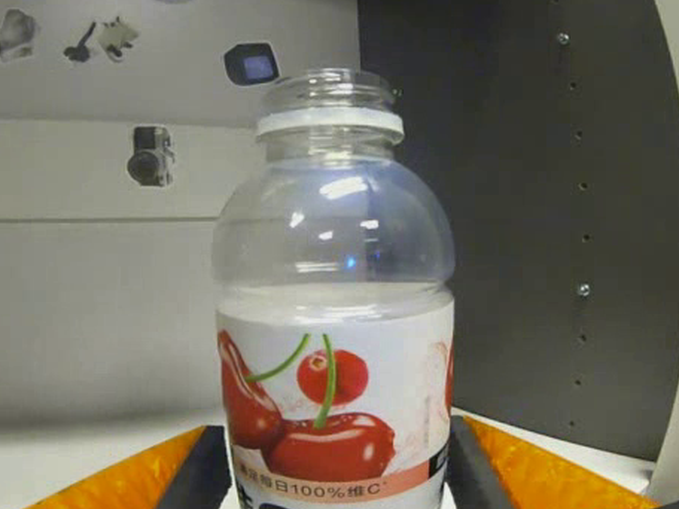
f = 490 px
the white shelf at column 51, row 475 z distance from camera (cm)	21.5
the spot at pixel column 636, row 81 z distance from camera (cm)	20.2
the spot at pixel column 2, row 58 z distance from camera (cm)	25.5
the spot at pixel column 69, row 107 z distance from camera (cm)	29.0
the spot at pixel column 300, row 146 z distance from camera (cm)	11.6
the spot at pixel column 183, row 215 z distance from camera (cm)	34.4
